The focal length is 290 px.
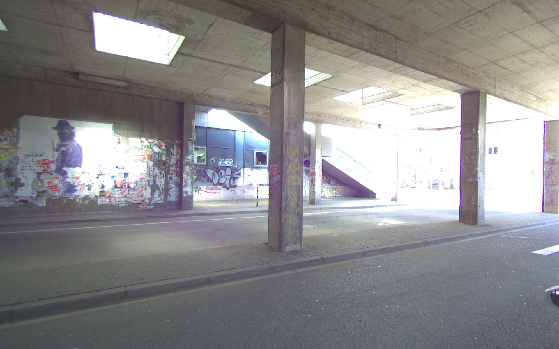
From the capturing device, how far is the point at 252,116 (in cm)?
1480

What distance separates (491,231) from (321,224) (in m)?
4.75

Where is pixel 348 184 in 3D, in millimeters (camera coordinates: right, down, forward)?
(5114, 555, 21974)

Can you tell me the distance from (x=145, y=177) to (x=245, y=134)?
7363 mm

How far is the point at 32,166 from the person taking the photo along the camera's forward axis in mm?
9807

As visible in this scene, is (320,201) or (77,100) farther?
(320,201)

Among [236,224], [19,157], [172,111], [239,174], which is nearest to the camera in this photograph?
[236,224]

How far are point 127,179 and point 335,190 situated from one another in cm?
1445

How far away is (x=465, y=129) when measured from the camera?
361 inches

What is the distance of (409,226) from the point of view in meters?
7.94

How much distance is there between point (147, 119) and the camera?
38.3 feet

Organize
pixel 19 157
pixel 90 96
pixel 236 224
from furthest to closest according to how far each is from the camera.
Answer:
pixel 90 96
pixel 19 157
pixel 236 224

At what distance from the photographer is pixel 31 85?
974 cm

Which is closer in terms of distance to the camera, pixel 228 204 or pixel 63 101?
pixel 63 101

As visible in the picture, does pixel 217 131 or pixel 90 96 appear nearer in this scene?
pixel 90 96

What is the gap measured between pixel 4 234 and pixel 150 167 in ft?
17.6

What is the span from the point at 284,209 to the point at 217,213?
6.82 metres

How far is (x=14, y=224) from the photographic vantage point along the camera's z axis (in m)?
8.62

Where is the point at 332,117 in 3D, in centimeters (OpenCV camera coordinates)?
(290, -328, 1649)

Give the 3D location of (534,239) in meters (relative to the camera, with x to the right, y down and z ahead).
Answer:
(6.30, 1.50, 7.13)

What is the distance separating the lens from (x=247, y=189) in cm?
1786

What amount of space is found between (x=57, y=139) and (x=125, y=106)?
8.32 feet

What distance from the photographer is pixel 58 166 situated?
10190 millimetres
